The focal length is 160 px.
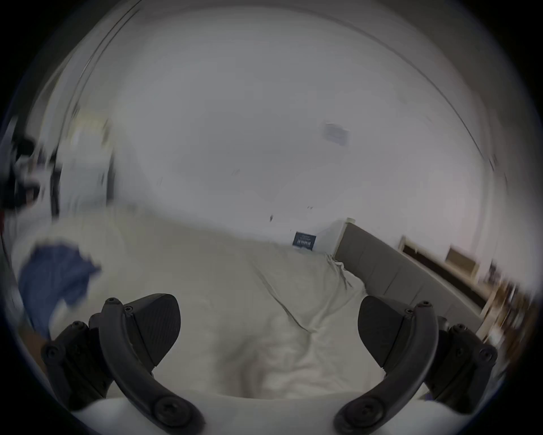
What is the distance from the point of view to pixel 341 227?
1.236m

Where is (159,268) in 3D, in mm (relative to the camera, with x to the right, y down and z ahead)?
(-431, 194, 503)

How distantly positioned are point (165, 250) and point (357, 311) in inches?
35.87

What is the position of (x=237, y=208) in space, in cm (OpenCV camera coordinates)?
(-25.4, -7.0, 118.8)

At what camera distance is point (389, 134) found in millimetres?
1095

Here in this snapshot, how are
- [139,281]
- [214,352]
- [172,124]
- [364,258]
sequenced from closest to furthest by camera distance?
[214,352] < [139,281] < [364,258] < [172,124]

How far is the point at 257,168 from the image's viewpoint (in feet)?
3.705

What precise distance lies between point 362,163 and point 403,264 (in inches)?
35.84

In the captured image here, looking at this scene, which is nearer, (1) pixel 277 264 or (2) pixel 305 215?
(1) pixel 277 264

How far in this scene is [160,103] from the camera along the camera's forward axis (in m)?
0.934

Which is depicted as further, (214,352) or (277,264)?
(277,264)

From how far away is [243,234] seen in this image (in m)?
1.191

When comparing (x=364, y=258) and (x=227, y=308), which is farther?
(x=364, y=258)

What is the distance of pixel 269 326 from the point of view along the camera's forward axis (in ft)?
1.465

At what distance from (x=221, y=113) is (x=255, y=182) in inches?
24.00

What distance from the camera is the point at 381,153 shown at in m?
1.136

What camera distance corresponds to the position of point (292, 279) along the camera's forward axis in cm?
74.7

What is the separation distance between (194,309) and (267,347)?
249 mm

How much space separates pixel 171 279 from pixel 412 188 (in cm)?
202.0

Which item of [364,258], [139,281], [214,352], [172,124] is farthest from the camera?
[172,124]

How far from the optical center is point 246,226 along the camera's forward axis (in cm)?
122.4

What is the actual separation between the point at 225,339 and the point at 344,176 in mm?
1269

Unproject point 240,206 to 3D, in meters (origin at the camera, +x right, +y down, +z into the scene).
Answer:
(-0.230, -0.080, 1.187)
